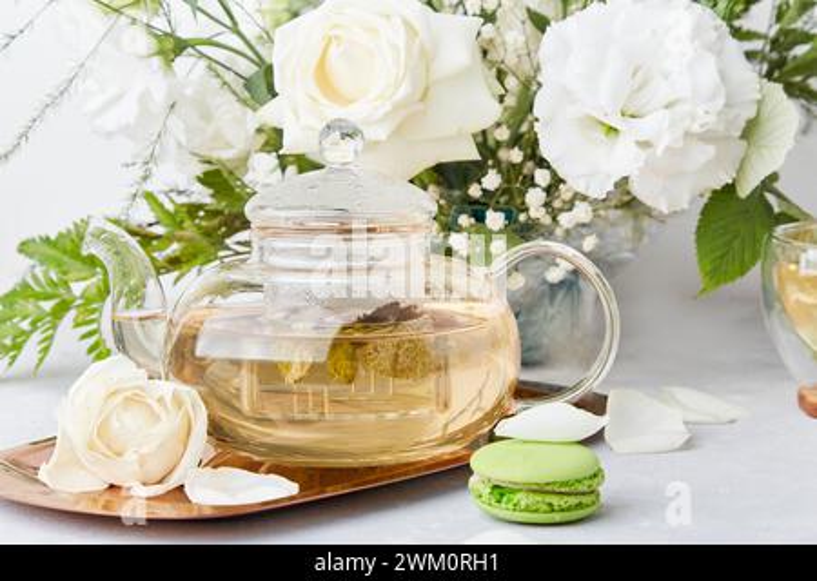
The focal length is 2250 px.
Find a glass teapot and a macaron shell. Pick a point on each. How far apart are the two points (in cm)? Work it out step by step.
Glass teapot: pixel (340, 324), depth: about 82.6 cm
Macaron shell: pixel (534, 462), depth: about 79.9 cm
Offset in the image plane: about 8.5 cm
Depth offset = 82.6 - 79.9 = 2.7 cm
Distance = sqrt(offset in the image plane^2 + depth offset^2) = sqrt(8.5^2 + 2.7^2) = 8.9 cm
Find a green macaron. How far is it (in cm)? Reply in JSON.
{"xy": [536, 482], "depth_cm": 79.2}
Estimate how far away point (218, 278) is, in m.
0.870
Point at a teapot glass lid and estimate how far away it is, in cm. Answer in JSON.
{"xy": [342, 193], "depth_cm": 83.8}
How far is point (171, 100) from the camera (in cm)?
98.7
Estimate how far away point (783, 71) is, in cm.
102.0
